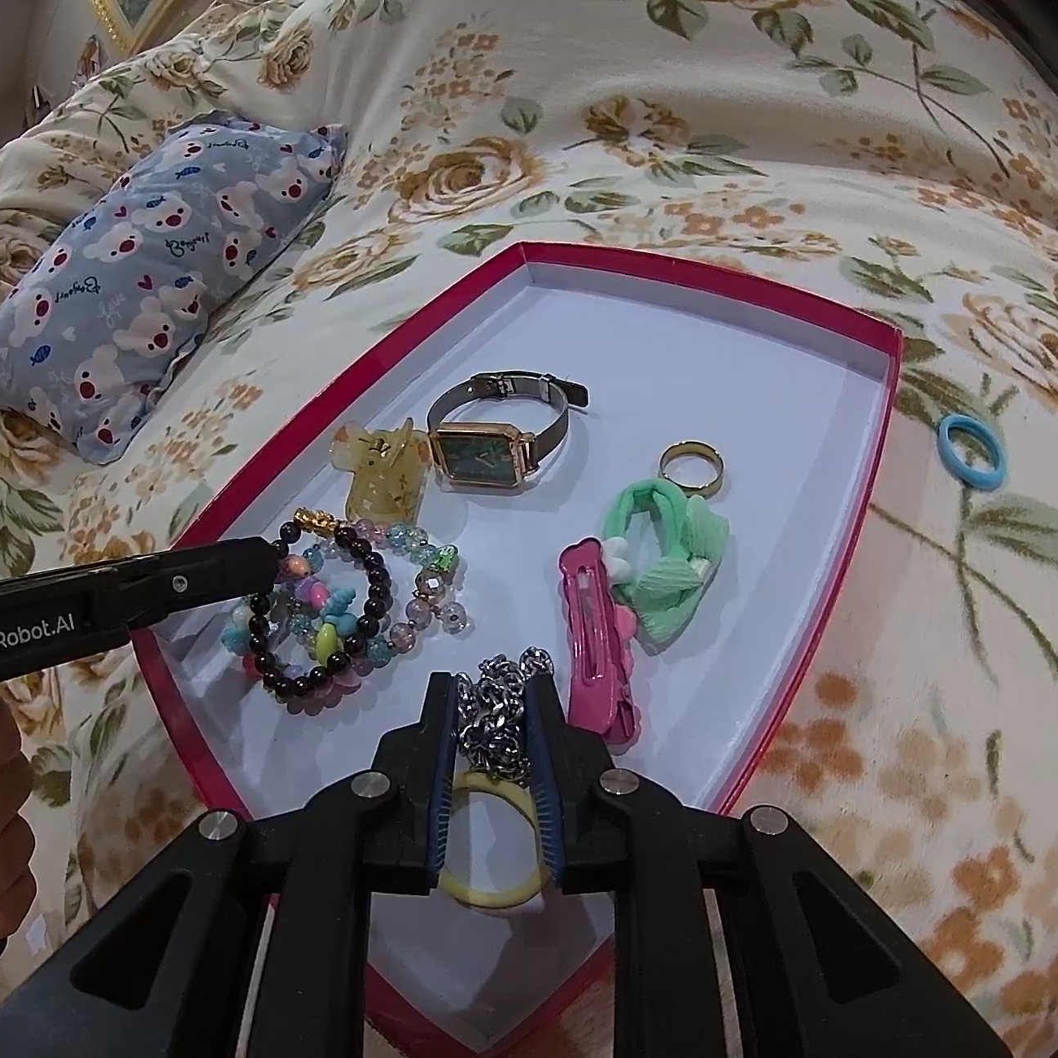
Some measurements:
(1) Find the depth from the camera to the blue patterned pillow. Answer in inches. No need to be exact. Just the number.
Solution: 14
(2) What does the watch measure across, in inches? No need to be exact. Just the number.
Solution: 2
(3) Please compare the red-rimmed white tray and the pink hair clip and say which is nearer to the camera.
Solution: pink hair clip
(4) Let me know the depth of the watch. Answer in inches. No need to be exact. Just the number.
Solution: 7
